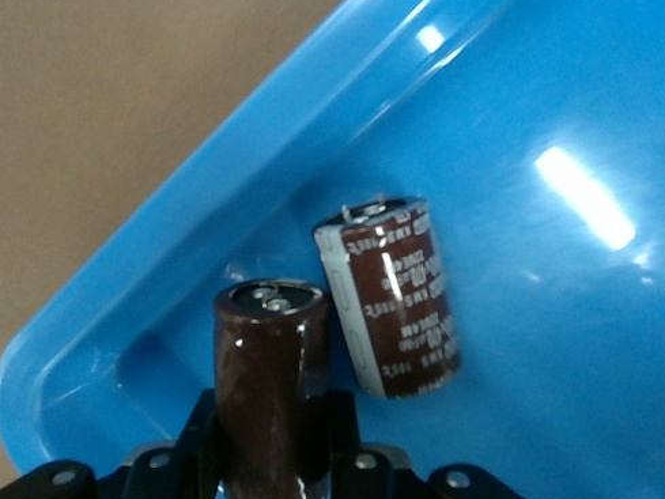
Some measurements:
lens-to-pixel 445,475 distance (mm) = 113
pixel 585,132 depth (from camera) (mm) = 138
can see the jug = N.
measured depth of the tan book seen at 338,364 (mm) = No tan book in this image.
